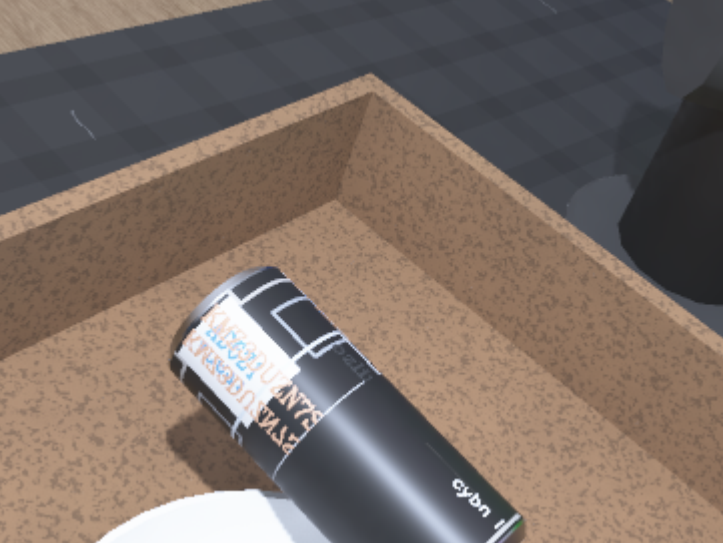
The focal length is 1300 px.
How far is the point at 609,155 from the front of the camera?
813 mm

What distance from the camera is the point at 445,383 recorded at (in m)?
0.615

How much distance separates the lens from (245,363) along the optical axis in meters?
0.444

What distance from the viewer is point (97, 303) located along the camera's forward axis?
58.0 centimetres

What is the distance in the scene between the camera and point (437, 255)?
66.1cm

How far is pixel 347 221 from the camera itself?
68.4 centimetres

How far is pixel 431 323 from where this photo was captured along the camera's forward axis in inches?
25.33

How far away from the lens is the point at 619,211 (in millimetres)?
706

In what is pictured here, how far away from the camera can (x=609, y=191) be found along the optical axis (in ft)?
2.355
